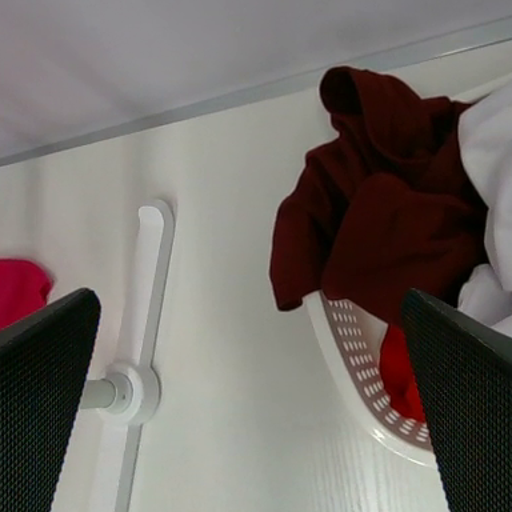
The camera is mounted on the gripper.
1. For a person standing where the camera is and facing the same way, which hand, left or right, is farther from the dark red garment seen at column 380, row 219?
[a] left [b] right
[a] left
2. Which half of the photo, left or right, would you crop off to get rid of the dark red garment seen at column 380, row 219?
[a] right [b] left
[a] right
